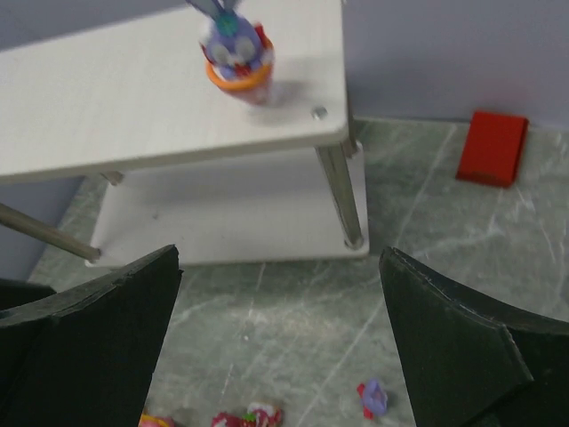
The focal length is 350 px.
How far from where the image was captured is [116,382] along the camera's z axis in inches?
3.83

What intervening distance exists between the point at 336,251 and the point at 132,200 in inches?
15.89

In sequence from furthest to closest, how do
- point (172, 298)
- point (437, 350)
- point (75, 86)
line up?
point (75, 86), point (172, 298), point (437, 350)

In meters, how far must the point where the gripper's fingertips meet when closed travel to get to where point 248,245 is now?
0.415

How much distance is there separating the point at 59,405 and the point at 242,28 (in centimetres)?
22.1

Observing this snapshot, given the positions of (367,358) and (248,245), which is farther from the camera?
(248,245)

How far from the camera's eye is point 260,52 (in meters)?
0.242

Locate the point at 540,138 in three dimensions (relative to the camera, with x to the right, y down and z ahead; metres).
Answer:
(0.419, -0.123, 0.579)

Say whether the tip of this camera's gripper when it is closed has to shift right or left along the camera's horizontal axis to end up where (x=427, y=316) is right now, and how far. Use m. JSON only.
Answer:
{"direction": "right", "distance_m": 0.043}

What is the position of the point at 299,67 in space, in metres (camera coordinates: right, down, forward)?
(0.007, -0.123, 0.297)

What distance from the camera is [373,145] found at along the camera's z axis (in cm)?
65.5

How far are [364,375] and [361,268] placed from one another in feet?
0.518

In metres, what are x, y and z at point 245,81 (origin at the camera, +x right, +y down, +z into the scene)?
(-0.032, -0.092, 0.246)

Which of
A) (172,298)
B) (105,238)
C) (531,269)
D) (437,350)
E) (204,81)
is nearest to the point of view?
(437,350)

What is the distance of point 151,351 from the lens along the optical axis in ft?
0.395

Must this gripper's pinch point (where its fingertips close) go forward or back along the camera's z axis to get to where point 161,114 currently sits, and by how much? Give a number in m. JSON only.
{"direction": "forward", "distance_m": 0.166}

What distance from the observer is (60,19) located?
2.160 feet

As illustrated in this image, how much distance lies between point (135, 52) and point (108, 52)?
4.0 centimetres

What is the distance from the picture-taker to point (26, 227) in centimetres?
49.8

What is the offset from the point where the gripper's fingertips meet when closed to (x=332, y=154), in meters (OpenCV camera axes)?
(0.042, -0.068, 0.156)

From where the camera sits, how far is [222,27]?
0.221m

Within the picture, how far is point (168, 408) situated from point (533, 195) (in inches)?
26.10

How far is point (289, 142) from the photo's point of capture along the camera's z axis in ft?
0.896

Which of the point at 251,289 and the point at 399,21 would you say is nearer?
the point at 399,21

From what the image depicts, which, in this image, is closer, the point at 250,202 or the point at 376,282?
the point at 376,282

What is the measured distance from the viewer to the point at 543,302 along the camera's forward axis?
0.477 metres

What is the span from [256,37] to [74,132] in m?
0.218
